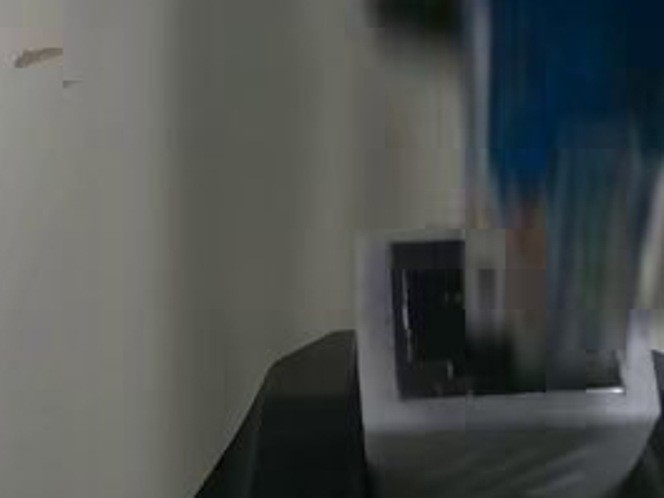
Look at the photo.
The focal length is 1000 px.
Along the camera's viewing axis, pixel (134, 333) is 109 mm out.
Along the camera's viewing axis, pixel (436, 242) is 71 mm out.
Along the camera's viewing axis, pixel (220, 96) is 127 mm out.
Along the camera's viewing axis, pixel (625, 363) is 67 mm out.
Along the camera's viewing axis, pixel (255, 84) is 128 mm out.
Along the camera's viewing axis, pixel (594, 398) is 67 mm out.
